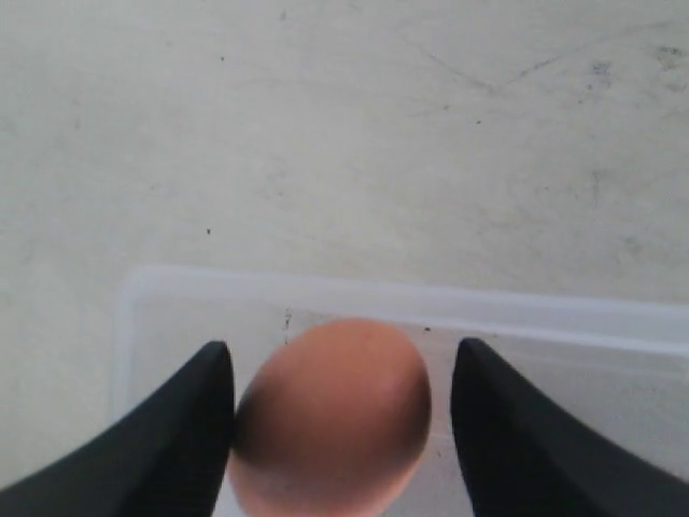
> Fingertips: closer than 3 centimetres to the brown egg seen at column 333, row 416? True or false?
True
